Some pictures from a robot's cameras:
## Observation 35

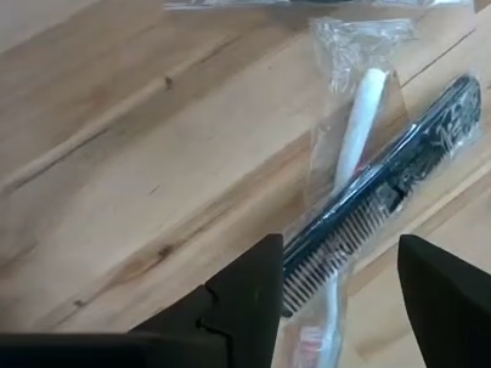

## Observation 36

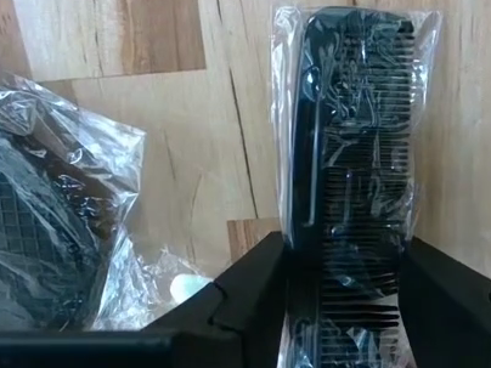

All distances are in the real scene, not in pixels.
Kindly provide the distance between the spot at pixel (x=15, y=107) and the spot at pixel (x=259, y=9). Just about 5.7 cm.
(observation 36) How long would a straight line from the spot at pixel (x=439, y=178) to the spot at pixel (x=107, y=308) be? Looks like 8.8 cm.
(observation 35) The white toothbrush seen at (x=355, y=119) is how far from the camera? Maybe 13.8 cm.
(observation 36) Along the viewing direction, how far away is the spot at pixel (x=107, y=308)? 10.5 cm.
